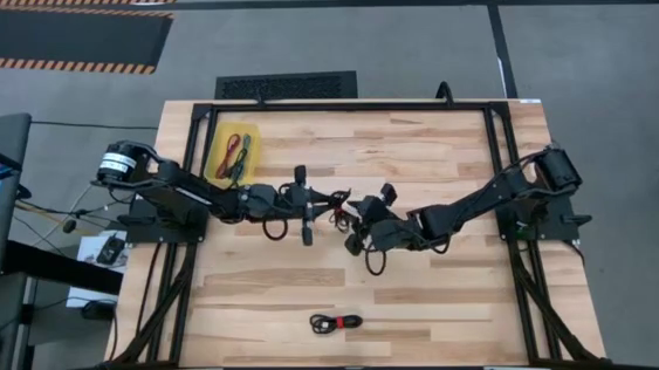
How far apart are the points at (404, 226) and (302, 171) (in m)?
0.286
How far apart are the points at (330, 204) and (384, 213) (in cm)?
13.5
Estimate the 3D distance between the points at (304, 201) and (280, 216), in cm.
8.1
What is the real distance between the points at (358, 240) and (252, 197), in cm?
25.0
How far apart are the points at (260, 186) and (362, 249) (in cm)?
27.1
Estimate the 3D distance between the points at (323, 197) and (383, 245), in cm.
21.3
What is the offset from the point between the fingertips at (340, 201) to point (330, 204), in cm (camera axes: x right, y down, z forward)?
-2.2, 0.4, -1.5
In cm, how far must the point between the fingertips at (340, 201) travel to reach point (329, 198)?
2.9
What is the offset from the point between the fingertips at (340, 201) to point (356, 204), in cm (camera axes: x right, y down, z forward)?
4.0, 0.7, 1.0
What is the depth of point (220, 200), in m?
0.806
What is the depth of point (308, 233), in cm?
82.9
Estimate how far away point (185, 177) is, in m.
0.730
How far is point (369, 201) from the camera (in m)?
0.805
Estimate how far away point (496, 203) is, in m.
0.685
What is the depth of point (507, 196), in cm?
67.3
